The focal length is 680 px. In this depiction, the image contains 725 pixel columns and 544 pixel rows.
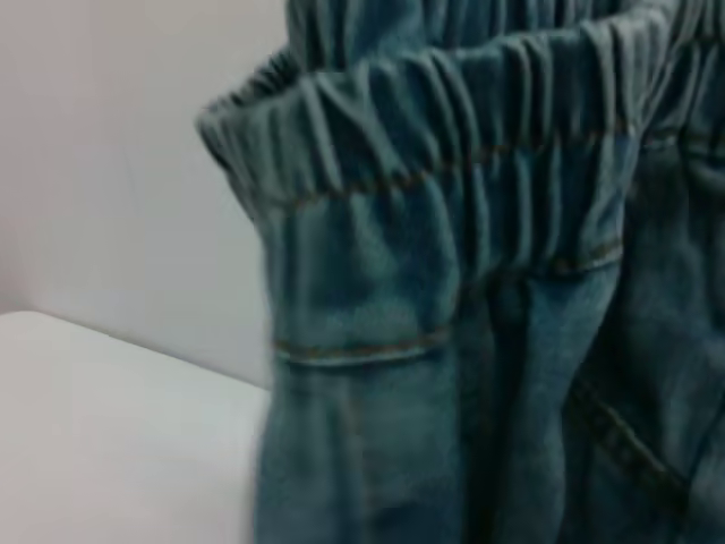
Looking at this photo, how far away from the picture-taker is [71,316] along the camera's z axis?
606mm

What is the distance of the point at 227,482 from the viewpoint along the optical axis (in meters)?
0.400

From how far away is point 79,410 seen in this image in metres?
0.472

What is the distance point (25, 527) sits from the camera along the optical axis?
0.358m

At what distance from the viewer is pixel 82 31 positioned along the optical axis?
1.607ft

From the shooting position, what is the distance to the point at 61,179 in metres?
0.551

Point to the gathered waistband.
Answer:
(453, 136)

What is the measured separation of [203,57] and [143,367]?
241mm

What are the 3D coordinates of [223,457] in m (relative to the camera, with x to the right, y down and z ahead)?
(-0.090, 0.113, 0.424)

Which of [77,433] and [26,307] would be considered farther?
[26,307]

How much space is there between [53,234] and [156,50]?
20.4 cm

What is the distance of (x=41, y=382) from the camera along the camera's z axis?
0.509 metres

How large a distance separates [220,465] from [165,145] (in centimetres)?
22.6

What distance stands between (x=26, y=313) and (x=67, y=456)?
0.258 meters

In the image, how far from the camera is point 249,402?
48.8 cm

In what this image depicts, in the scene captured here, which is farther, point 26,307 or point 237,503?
point 26,307

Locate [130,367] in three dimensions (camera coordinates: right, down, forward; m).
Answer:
(-0.186, 0.073, 0.536)
